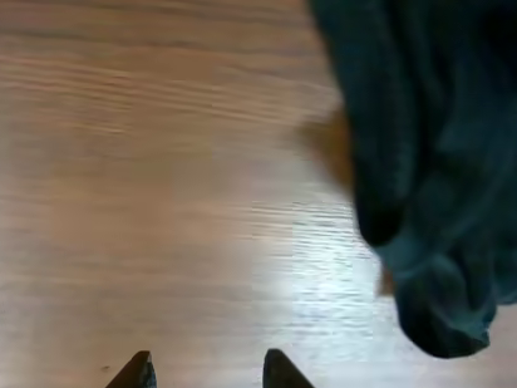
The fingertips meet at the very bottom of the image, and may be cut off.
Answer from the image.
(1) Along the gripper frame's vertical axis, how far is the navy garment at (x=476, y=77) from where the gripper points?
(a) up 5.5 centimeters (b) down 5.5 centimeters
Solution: a
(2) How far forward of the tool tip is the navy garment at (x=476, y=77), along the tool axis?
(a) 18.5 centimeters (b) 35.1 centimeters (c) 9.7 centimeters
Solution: c
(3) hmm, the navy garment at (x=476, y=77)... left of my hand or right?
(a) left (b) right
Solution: b
